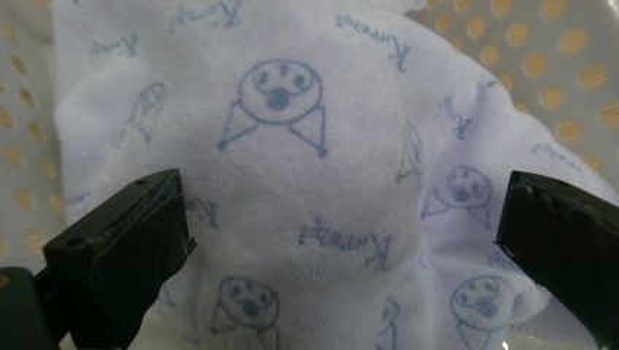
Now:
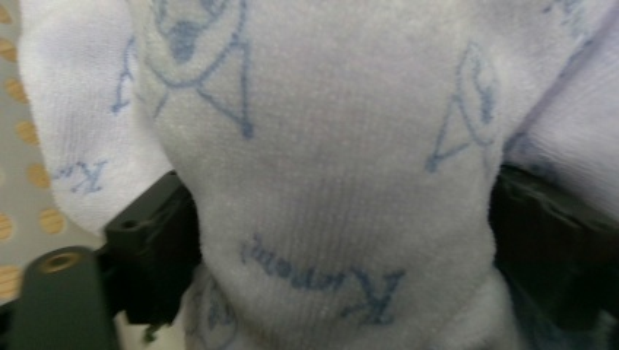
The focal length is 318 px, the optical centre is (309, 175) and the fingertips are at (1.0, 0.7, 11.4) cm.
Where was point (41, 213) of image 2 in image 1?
[27, 232]
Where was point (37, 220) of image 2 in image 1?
[24, 238]
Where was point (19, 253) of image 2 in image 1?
out of view
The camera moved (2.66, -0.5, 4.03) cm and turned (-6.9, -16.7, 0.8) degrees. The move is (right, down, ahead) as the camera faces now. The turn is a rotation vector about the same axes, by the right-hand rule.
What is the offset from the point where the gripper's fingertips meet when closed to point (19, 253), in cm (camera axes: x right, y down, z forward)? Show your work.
Match in image 1: out of view, so can't triangulate
Depth ≈ 12.7 cm
Right of the camera = (x - centre x) * depth / focal length = (19 - 309) * 12.7 / 318 = -11.6 cm
Down from the camera = (y - centre y) * depth / focal length = (253 - 175) * 12.7 / 318 = 3.1 cm
From the fingertips = (right, down, depth) - fingertips = (-11.6, 3.1, 12.7) - (1.0, 0.7, 11.4) = (-12.6, 2.4, 1.3) cm
Between the fingers? no
